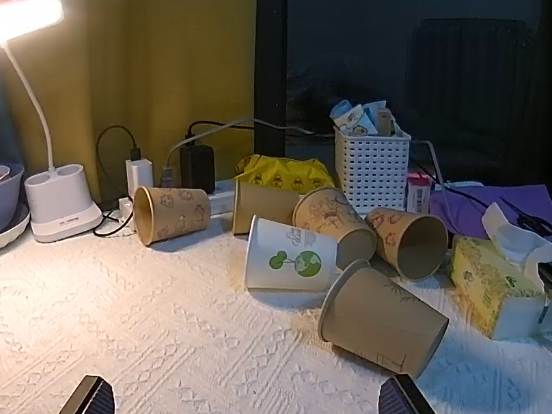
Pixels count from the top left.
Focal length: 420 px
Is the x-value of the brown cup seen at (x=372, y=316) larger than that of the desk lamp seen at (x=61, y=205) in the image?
Yes
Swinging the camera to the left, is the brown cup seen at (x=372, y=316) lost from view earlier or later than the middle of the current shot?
Earlier
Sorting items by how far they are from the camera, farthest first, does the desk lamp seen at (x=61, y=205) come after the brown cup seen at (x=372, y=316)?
No
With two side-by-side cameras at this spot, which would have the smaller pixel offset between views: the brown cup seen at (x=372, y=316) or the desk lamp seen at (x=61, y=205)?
The desk lamp
